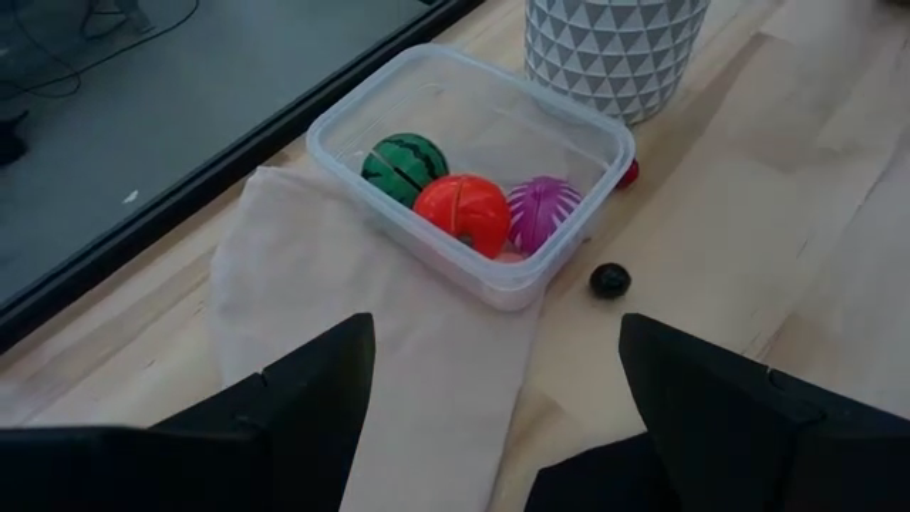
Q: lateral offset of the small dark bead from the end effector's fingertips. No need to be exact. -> right 3 in
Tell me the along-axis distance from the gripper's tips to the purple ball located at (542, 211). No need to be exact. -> 7 in
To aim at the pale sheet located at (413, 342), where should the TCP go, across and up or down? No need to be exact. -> left 2 in, down 4 in
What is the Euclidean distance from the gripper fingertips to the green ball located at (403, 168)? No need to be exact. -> 8 in
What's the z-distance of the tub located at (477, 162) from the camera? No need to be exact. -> 15 in
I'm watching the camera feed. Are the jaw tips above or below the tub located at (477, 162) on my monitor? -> below
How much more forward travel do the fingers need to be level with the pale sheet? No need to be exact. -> 6 in
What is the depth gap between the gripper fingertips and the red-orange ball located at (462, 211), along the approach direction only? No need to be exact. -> 6 in
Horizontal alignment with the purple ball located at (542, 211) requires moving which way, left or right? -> right
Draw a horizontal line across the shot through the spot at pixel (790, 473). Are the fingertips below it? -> no
